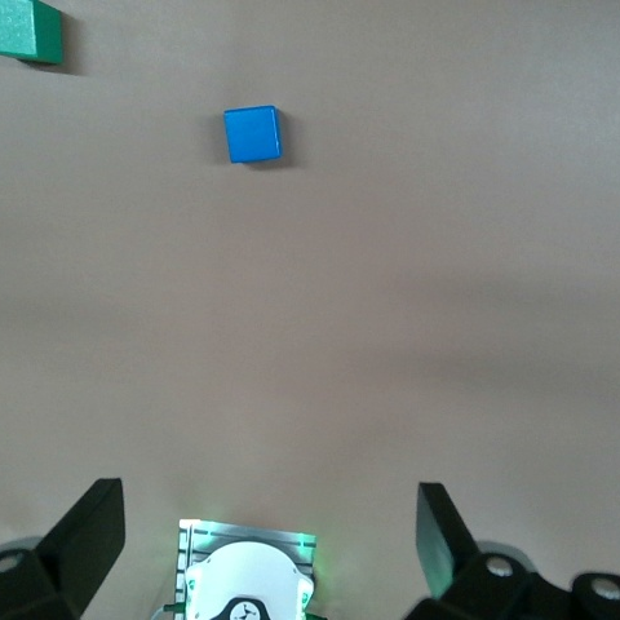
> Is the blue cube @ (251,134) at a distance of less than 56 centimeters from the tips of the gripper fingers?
yes
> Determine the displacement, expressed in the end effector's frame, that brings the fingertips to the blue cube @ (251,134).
left by 4.3 centimeters; up by 19.4 centimeters; forward by 34.8 centimeters
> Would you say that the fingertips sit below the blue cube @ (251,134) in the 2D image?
yes
